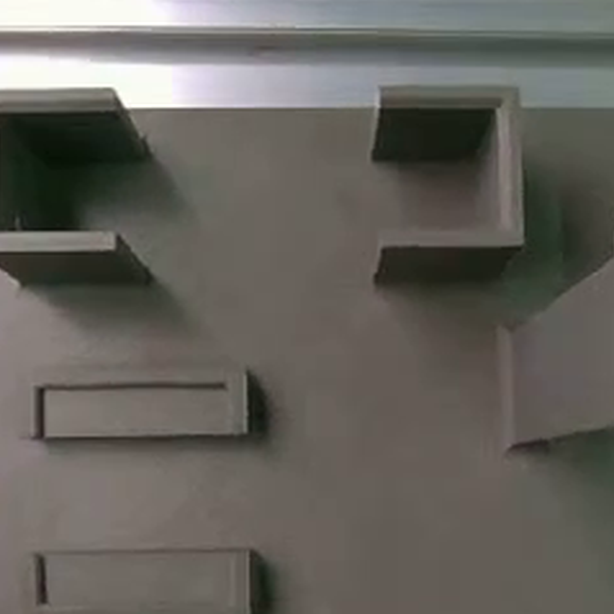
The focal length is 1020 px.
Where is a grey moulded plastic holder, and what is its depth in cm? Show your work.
Position in the image: (55, 152)
Endpoints: (59, 93), (59, 283)
Apparent size = 283 - 93 = 190 px
Physical size: about 4.6 cm
Distance from the camera = focal length * physical size / apparent size = 1020 * 4.6 / 190 = 24.7 cm
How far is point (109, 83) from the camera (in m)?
0.278
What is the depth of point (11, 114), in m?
0.235
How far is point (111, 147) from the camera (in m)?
0.260
